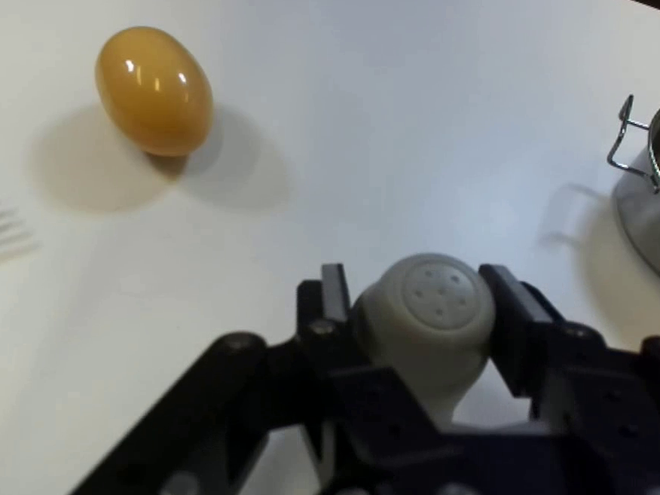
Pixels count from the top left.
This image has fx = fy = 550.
Of the spot at (374,288) and the spot at (153,123), the camera is closer to the spot at (374,288).
Measured from the camera, the spot at (538,249) is 0.237 metres away.
The photo places the spot at (103,293) at a depth of 0.203 metres.
Between the spot at (120,45) and the spot at (153,123), the distance is 0.035 metres.
The distance from the spot at (538,249) to the spot at (103,293) is 0.176 metres.
